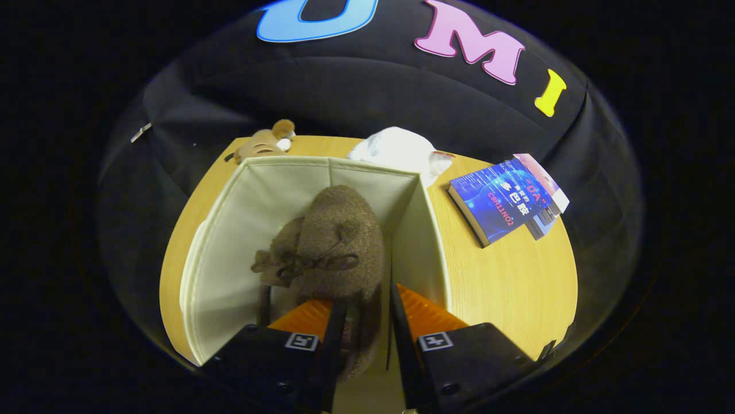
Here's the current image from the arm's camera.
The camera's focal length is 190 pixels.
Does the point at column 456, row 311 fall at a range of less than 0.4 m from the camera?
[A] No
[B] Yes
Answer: [B] Yes
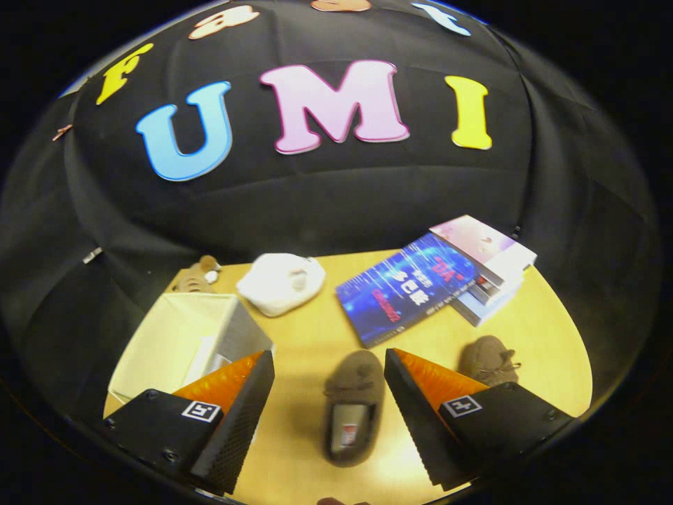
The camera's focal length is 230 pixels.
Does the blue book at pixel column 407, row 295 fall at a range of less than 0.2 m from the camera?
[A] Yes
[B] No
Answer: [B] No
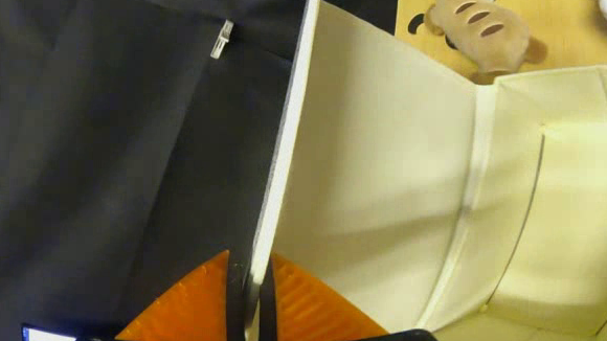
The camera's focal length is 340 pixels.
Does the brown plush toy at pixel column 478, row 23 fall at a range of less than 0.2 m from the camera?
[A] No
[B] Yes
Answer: [A] No
